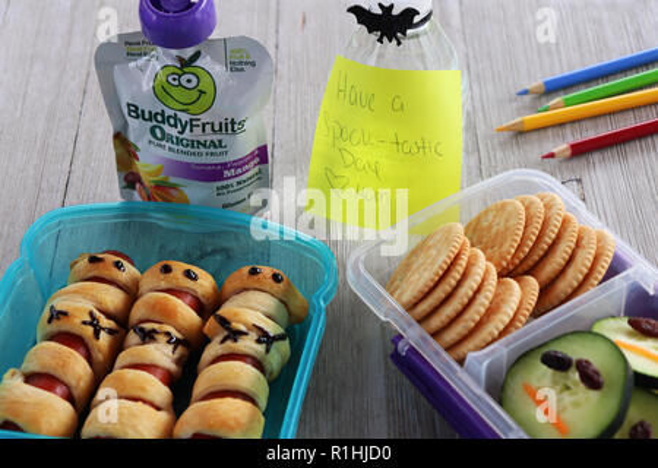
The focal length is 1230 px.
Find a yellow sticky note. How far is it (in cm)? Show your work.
Pixel: (386, 142)
Endpoints: (335, 220), (437, 70)
Apparent size = sqrt((437 - 335)**2 + (220 - 70)**2) = 181 px
Actual size ~ 8.2 cm
Depth = focal length * actual size / apparent size = 1230 * 8.2 / 181 = 55.7 cm
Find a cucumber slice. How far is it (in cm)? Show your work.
Pixel: (569, 389)
Endpoints: (500, 402), (632, 379)
Apparent size = sqrt((632 - 500)**2 + (402 - 379)**2) = 134 px
Actual size ~ 5.0 cm
Depth = focal length * actual size / apparent size = 1230 * 5.0 / 134 = 45.9 cm
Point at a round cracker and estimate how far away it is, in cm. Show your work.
Pixel: (569, 272)
Endpoints: (540, 315), (595, 233)
Apparent size = sqrt((595 - 540)**2 + (315 - 233)**2) = 99 px
Actual size ~ 4.1 cm
Depth = focal length * actual size / apparent size = 1230 * 4.1 / 99 = 50.9 cm
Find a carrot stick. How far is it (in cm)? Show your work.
Pixel: (540, 402)
Endpoints: (524, 383), (566, 435)
Apparent size = sqrt((566 - 524)**2 + (435 - 383)**2) = 67 px
Actual size ~ 2.5 cm
Depth = focal length * actual size / apparent size = 1230 * 2.5 / 67 = 45.9 cm
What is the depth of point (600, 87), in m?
0.64
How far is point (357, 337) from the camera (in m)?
0.54
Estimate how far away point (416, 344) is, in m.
0.49
